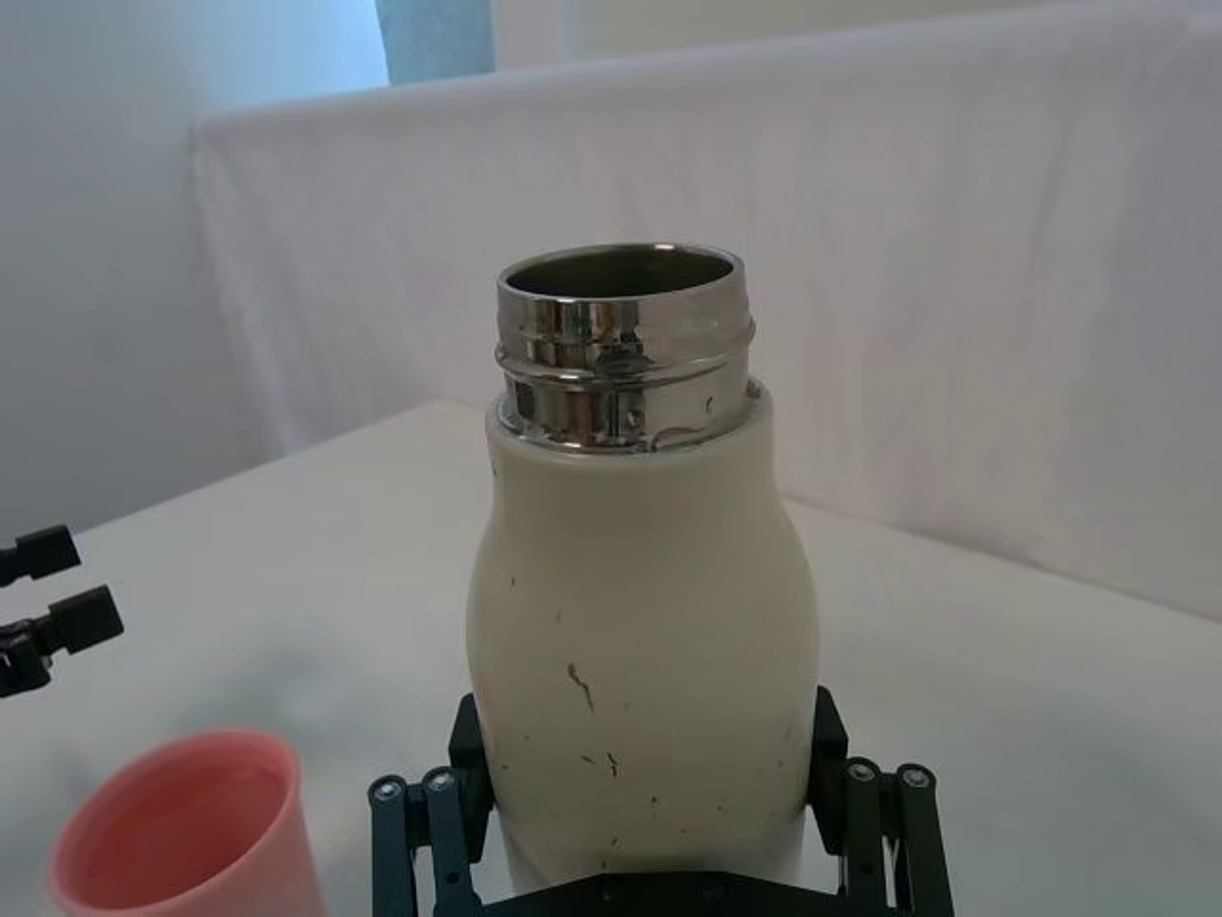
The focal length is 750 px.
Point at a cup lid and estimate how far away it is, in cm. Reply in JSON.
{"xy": [180, 853], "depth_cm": 25.1}
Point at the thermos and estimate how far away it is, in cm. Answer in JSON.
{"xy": [640, 650], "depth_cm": 11.8}
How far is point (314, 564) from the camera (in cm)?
51.7
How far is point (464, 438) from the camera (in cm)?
70.8
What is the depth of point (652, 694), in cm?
12.0
